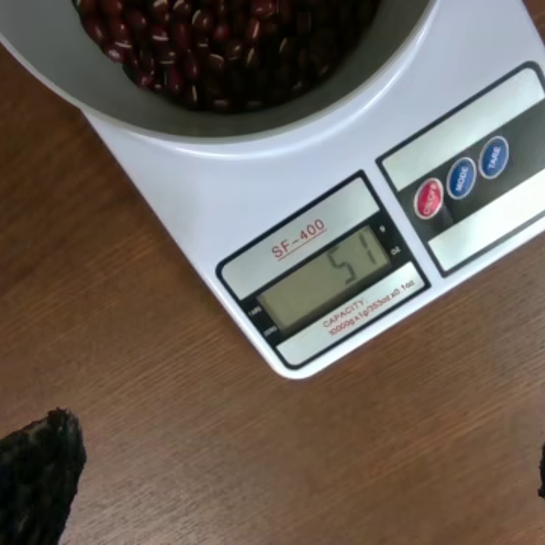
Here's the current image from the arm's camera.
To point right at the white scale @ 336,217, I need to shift 1 cm right and 1 cm up.
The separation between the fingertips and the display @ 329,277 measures 11 cm.
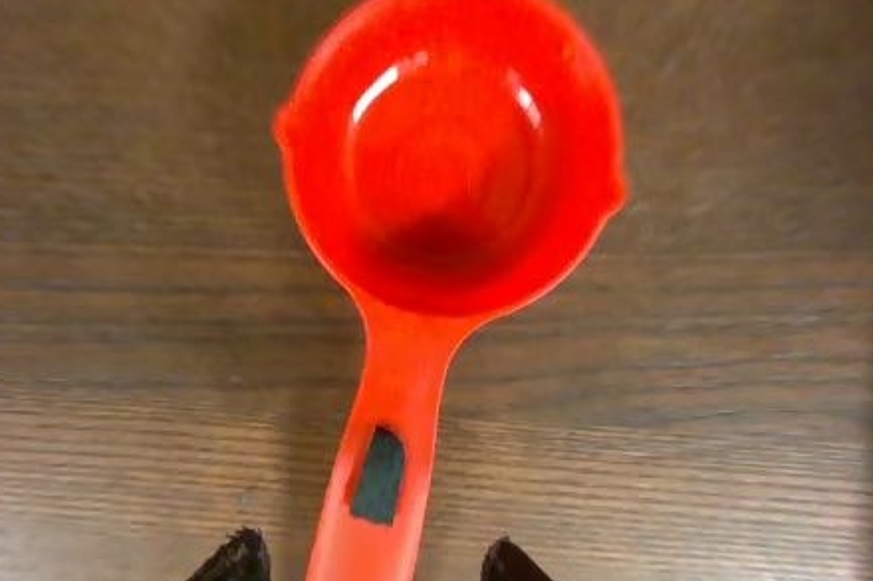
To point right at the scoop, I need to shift 1 cm right and 5 cm up.
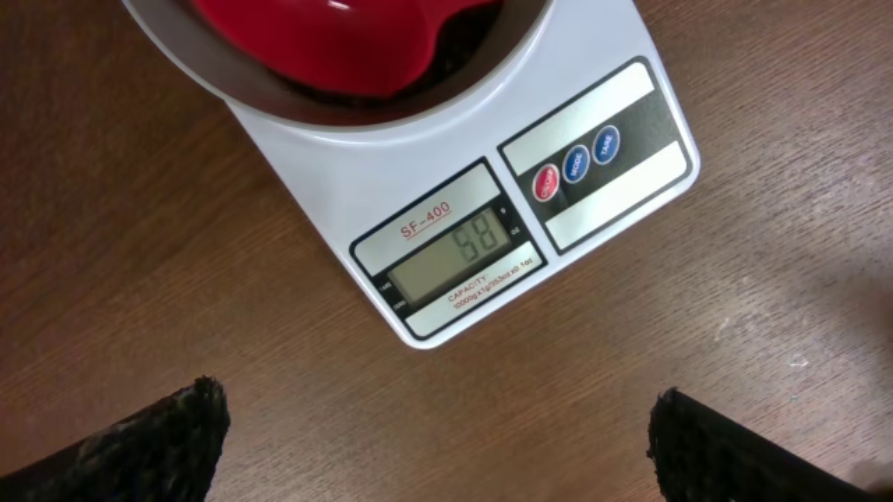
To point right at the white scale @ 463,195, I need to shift 1 cm right and 1 cm up.
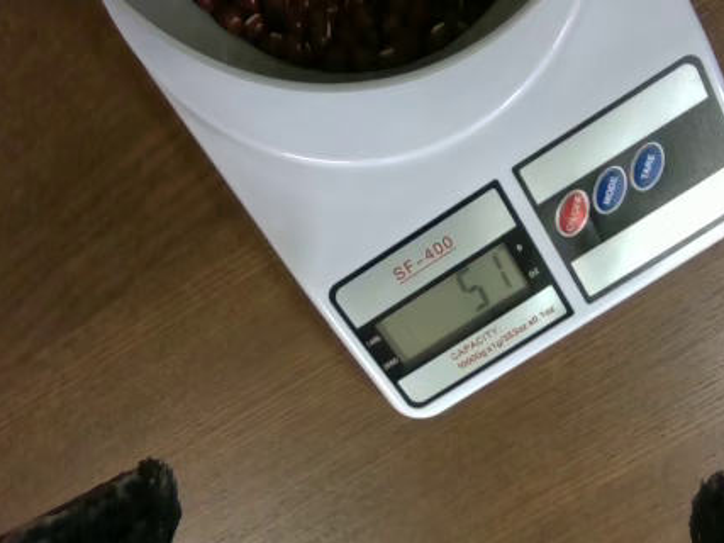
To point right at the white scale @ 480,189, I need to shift 1 cm right and 3 cm up.
